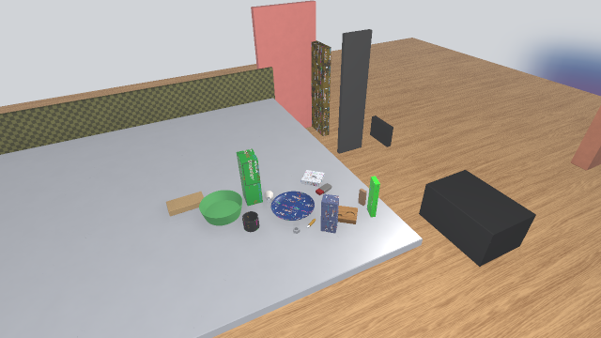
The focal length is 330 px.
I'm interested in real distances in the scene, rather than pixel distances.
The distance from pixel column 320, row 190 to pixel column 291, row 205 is 118 mm.
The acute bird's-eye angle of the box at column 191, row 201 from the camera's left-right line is 27°.
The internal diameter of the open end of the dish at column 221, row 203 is 132 mm.
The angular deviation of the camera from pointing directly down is 55°.
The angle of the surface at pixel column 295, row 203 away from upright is 90°.
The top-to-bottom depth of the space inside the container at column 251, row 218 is 38 mm.
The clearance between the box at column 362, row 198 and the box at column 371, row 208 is 17 mm.
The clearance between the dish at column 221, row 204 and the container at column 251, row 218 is 26 mm.
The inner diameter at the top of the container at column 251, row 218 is 44 mm.
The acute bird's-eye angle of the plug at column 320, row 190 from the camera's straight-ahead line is 46°.
